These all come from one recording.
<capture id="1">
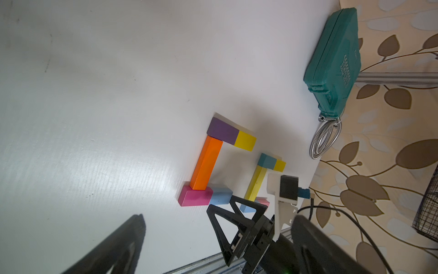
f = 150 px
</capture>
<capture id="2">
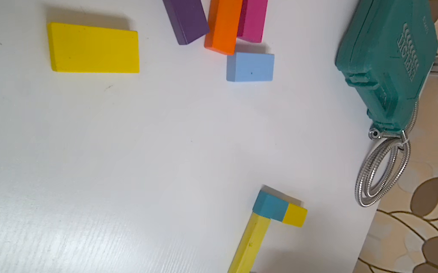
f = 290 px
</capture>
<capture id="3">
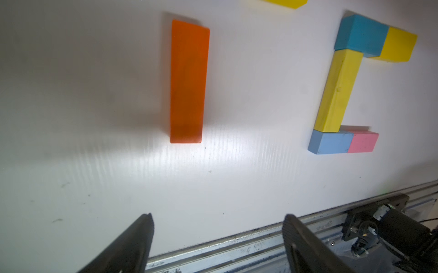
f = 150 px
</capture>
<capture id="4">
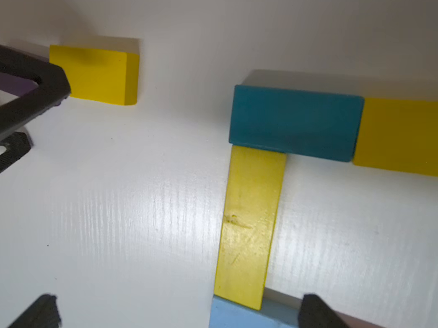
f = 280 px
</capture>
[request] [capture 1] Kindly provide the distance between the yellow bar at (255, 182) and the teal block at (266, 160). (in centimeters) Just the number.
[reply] 6
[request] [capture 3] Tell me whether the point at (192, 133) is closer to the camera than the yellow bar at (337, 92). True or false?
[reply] True.
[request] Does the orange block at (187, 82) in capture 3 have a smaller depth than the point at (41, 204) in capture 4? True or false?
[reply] True.
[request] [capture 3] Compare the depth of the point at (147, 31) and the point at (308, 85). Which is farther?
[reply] point at (308, 85)
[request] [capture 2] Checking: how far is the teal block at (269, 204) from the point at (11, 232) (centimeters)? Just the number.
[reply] 29
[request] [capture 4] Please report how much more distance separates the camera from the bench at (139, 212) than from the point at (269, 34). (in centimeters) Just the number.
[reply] 4
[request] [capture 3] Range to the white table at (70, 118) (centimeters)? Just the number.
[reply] 12
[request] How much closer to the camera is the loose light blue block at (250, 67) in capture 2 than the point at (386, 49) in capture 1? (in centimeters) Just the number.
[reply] 22
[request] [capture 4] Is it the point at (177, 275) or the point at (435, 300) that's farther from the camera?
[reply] point at (177, 275)
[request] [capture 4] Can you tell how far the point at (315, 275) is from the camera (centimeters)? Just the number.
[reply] 18
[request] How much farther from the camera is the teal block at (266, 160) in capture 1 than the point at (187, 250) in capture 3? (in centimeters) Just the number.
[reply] 18
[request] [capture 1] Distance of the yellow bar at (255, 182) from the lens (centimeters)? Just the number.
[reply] 38
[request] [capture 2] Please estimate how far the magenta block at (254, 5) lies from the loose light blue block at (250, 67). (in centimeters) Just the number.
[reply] 6
